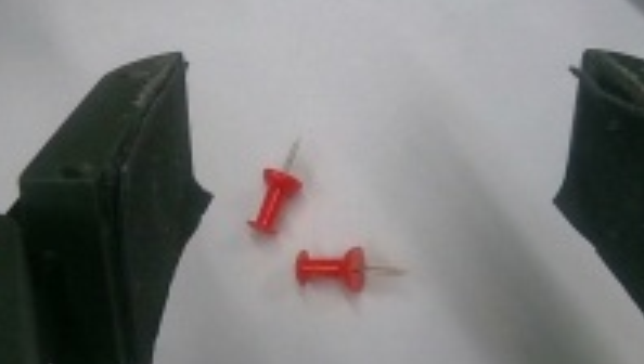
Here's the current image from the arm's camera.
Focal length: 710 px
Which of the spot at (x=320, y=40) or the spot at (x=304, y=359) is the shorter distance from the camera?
The spot at (x=304, y=359)
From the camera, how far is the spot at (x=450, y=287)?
Approx. 5.6 inches
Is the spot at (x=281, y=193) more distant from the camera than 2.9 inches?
Yes
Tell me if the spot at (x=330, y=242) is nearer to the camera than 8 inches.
Yes
